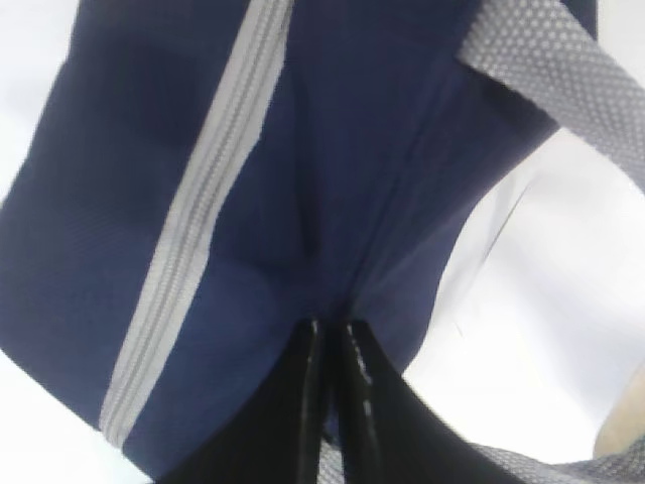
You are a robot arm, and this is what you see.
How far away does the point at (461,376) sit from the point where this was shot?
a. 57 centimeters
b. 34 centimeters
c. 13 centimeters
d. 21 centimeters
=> b
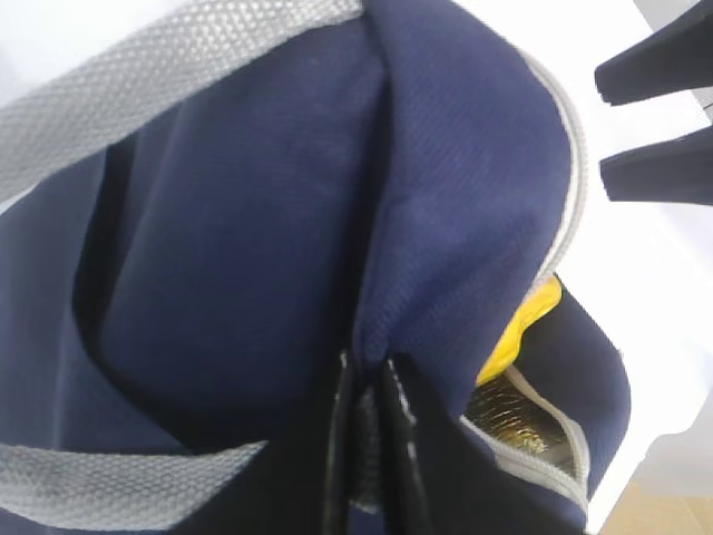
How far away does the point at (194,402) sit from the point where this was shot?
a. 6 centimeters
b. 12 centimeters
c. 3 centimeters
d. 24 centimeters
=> b
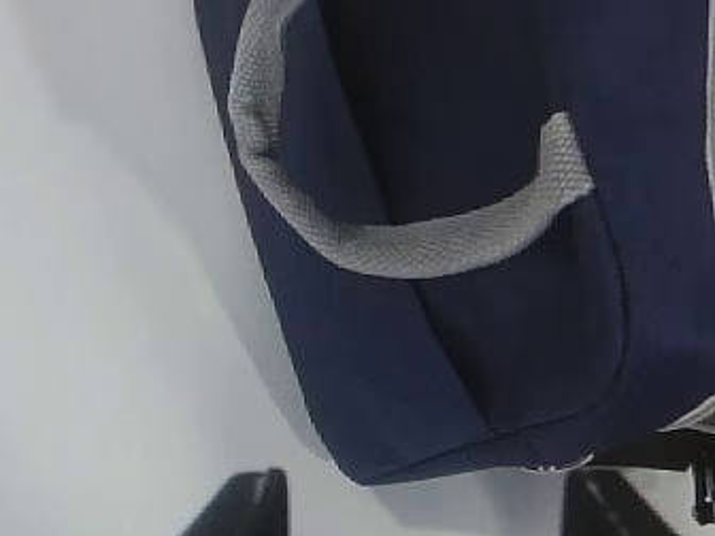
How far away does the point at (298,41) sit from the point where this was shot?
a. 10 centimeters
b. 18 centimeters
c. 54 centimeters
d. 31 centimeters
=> d
